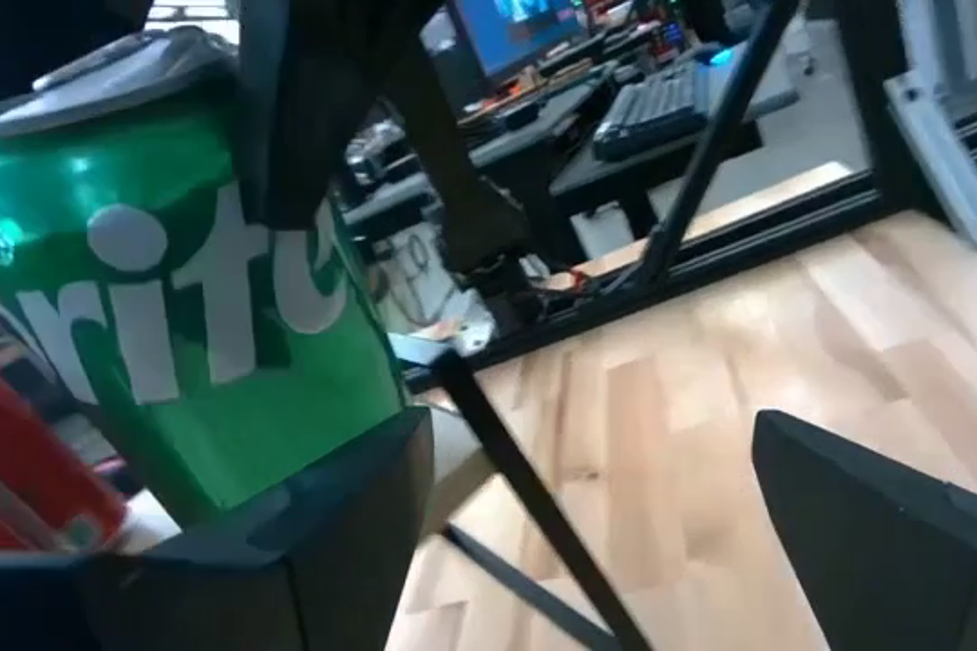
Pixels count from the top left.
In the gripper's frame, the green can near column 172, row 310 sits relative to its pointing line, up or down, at 0.9 inches up.
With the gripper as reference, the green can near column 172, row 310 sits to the left.
